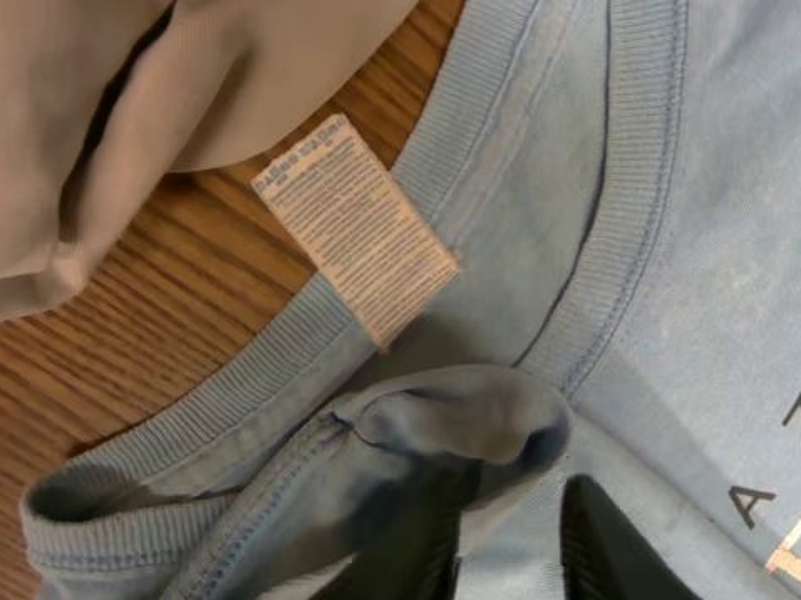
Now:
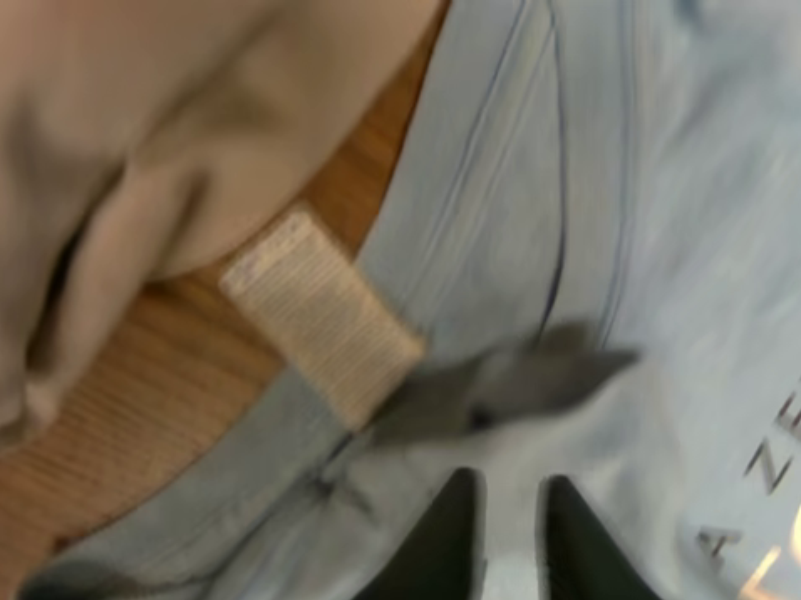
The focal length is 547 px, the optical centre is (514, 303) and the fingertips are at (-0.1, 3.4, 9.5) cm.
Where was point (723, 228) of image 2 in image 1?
[768, 159]
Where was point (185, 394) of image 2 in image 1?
[211, 299]
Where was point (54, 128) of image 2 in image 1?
out of view
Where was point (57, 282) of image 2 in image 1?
[98, 128]
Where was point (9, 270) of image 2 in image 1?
[53, 82]
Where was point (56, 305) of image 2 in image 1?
[93, 154]
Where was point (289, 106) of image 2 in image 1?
out of view
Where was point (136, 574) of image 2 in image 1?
[150, 482]
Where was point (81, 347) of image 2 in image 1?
[114, 207]
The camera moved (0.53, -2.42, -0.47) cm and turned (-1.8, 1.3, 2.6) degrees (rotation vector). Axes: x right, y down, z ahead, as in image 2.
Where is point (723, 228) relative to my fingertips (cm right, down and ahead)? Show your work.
Match in image 1: (768, 159)
Lens distortion: small
Corrected for the turn = (768, 159) rotated by (1.8, -1.3, -2.6) degrees = (748, 131)
Disparity in y = 131 − 228 = -97 px
Pixels from centre = 131 − 303 = -172 px
Depth = (focal length × move down − pixels from centre × move ahead) ÷ disparity = (547 × (-2.42) − (-172) × (-0.47)) ÷ (-97) = (-1323.74 − 80.84) ÷ (-97) = -1404.58 ÷ (-97) = 14.5 cm
Right of the camera = (x − centre x) × depth ÷ focal length = (723 − 514) × 14.5 ÷ 547 = 5.5 cm
Down from the camera = (y − centre y) × depth ÷ focal length = (228 − 303) × 14.5 ÷ 547 = -2.0 cm
Offset = (right, down, depth) − fingertips = (5.5, -2.0, 14.5) − (-0.1, 3.4, 9.5) = (5.6, -5.4, 5.0) cm
Would the fingertips close on that exact spot? no
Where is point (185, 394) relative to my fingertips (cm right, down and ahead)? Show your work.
Match in image 1: (211, 299)
Lens distortion: small
Corrected for the turn = (211, 299) rotated by (1.8, -1.3, -2.6) degrees = (194, 296)
Disparity in y = 296 − 394 = -98 px
Pixels from centre = 296 − 303 = -7 px
Depth = (focal length × move down − pixels from centre × move ahead) ÷ disparity = (547 × (-2.42) − (-7) × (-0.47)) ÷ (-98) = (-1323.74 − 3.29) ÷ (-98) = -1327.03 ÷ (-98) = 13.5 cm
Right of the camera = (x − centre x) × depth ÷ focal length = (185 − 514) × 13.5 ÷ 547 = -8.1 cm
Down from the camera = (y − centre y) × depth ÷ focal length = (394 − 303) × 13.5 ÷ 547 = 2.2 cm
Offset = (right, down, depth) − fingertips = (-8.1, 2.2, 13.5) − (-0.1, 3.4, 9.5) = (-8.0, -1.2, 4.0) cm
Would the fingertips close on that exact spot? no
